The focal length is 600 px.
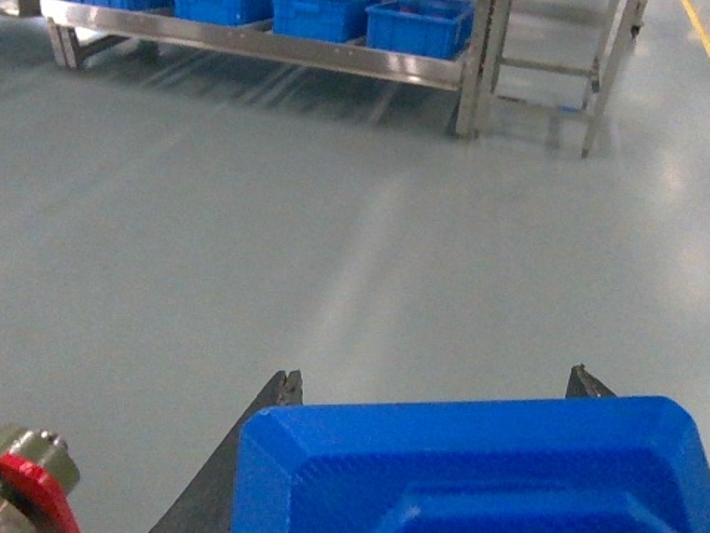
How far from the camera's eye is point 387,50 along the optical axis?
233.2cm

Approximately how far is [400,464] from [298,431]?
11 mm

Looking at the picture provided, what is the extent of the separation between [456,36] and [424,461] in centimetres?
246.4

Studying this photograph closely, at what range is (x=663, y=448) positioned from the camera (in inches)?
2.34

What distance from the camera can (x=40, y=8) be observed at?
105.45 inches

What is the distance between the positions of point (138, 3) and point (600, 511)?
2.926m

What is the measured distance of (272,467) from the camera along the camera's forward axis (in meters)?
0.061

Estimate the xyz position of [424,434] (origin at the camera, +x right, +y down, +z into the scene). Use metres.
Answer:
(0.007, 0.017, 0.061)

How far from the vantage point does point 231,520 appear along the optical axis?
0.064 metres

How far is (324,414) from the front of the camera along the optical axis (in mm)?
64

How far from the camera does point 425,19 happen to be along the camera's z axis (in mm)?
2219

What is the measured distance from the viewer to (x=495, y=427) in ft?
0.201

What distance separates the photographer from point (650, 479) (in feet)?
0.193

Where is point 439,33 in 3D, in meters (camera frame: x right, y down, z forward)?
(0.318, -0.884, 2.235)

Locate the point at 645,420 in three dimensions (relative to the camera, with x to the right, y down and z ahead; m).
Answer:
(0.031, 0.016, 0.061)

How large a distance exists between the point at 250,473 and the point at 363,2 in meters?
2.699
